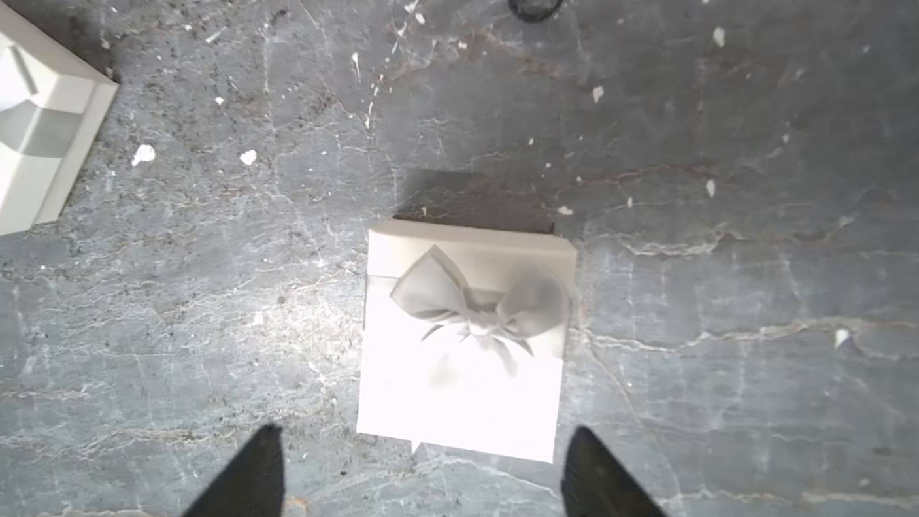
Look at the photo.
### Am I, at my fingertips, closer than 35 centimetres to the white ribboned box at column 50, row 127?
Yep.

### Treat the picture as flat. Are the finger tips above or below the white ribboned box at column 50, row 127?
Below.

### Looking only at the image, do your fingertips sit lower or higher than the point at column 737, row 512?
Higher.

